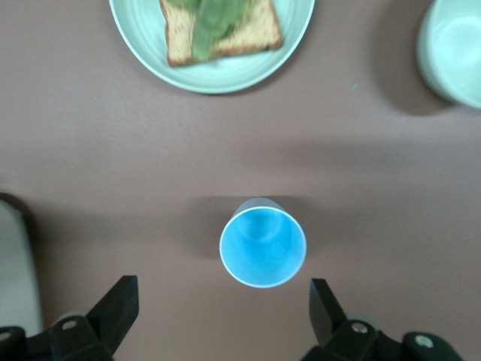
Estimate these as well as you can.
Compared with the fingertips, the cup @ (263, 242) sits off to the side by 1.3 inches to the right.
The forward distance from the fingertips along the approach axis to the cup @ (263, 242) is 7.0 inches.
